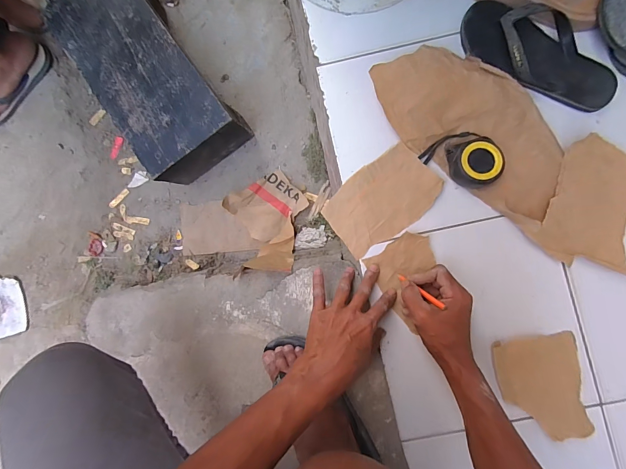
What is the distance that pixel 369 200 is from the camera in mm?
532

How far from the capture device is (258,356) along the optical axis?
1.999 ft

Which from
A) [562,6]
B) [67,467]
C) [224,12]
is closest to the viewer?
[67,467]

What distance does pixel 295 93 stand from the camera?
2.340ft

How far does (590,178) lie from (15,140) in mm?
1165

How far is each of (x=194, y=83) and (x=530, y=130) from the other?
56.8 cm

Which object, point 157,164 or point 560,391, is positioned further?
point 157,164

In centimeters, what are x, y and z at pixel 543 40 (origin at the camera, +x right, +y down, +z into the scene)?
(35.0, -29.7, 50.1)

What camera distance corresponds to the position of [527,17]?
496 mm

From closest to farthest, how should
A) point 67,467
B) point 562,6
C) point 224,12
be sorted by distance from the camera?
point 67,467
point 562,6
point 224,12

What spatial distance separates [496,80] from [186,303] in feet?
2.192

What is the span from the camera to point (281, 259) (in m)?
0.604

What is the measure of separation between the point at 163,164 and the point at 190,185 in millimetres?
143

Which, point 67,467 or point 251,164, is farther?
point 251,164

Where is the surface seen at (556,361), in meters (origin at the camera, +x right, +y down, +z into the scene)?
(0.359, 0.186, 0.519)

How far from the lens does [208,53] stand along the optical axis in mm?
729

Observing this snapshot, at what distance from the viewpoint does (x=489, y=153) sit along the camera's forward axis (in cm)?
48.6

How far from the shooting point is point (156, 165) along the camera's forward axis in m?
0.612

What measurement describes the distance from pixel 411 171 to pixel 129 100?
53.3cm

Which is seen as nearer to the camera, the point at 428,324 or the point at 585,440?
the point at 428,324

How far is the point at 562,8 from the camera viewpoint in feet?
1.598

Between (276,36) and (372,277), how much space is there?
57.1cm

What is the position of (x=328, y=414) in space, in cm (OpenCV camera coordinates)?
(2.2, 26.6, 51.7)
